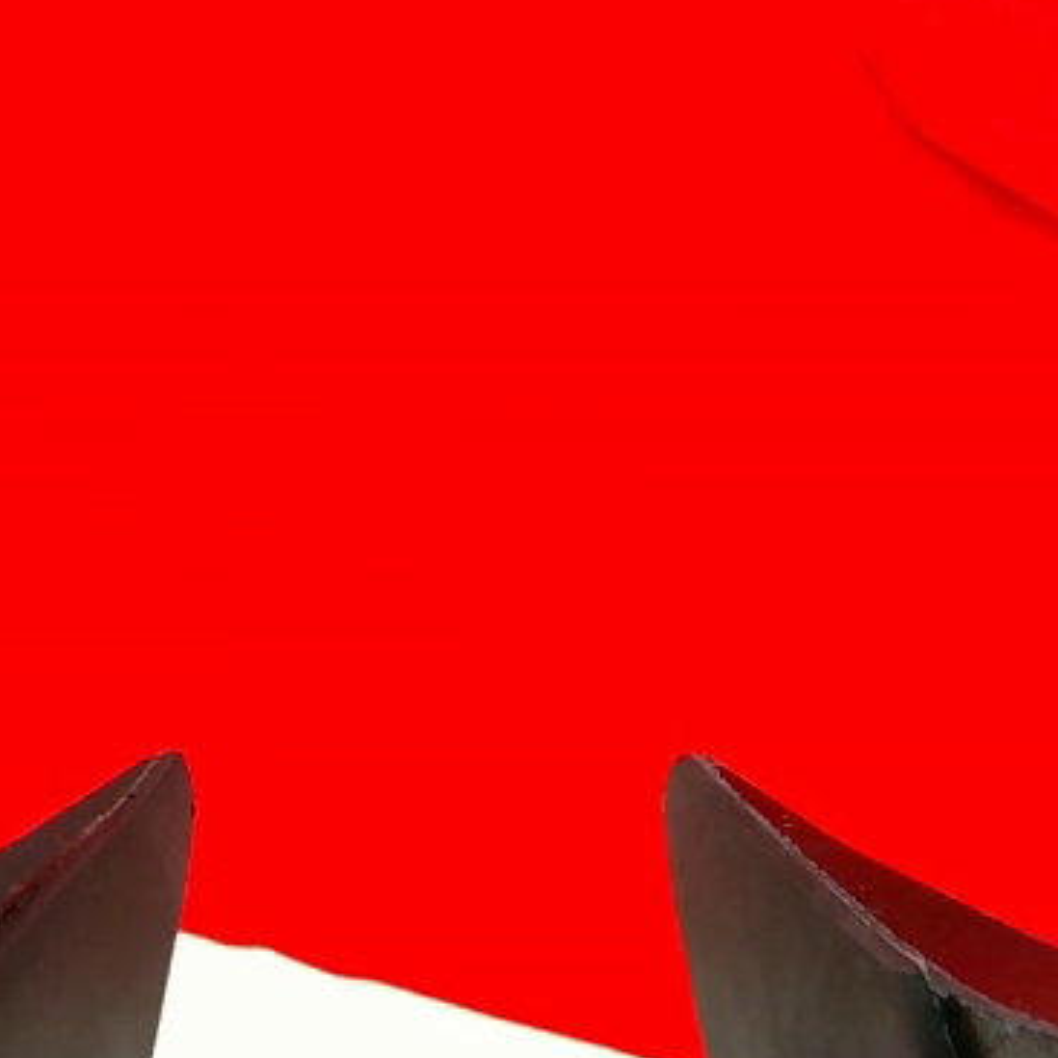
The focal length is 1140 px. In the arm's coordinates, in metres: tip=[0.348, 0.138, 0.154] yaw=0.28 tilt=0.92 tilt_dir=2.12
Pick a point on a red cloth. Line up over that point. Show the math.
Red cloth: at (435, 383)
Going straight down, the gripper lands at: (619, 714)
Error right in the picture ≈ -0.047 m
Error up in the picture ≈ 0.085 m
Picture right, in the arm's axes = (cos(yaw), sin(yaw)) = (cos(0.28), sin(0.28)) = (0.961, 0.276)
Picture up, in the arm's axes = (-sin(yaw), cos(yaw)) = (-0.276, 0.961)
Move = error right × picture right + error up × picture up = -0.047 × (0.961, 0.276) + 0.085 × (-0.276, 0.961) = (-0.069, 0.069) m
Target = tip + move = (0.348, 0.138) + (-0.069, 0.069) = (0.279, 0.207) m
Length of the move = √((-0.069)² + 0.069²) = 0.098 m
Lined up before moving (within 0.02 m)? 0.098 ≥ 0.02, so no
